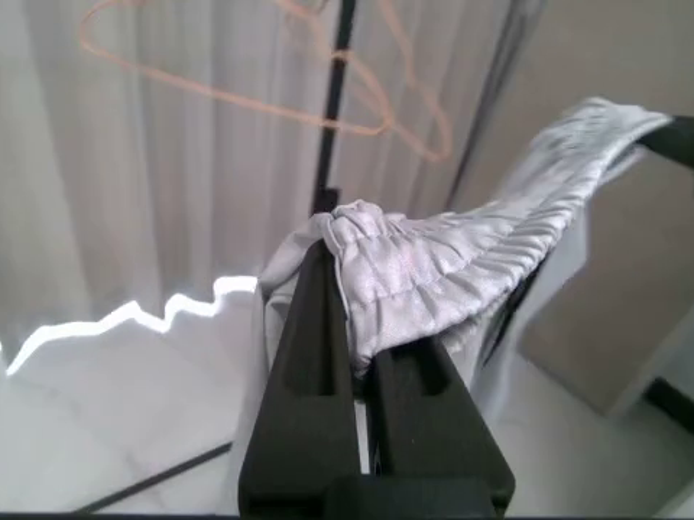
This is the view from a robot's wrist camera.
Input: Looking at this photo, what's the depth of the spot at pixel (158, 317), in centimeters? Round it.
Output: 142 cm
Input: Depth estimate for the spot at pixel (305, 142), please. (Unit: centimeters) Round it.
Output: 145 cm
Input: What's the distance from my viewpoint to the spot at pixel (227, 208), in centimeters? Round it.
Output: 140 cm
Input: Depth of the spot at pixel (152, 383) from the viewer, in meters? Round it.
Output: 1.26 m
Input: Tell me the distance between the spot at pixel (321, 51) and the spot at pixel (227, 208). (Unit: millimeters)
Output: 525 mm
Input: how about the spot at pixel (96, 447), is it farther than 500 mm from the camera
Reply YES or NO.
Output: YES
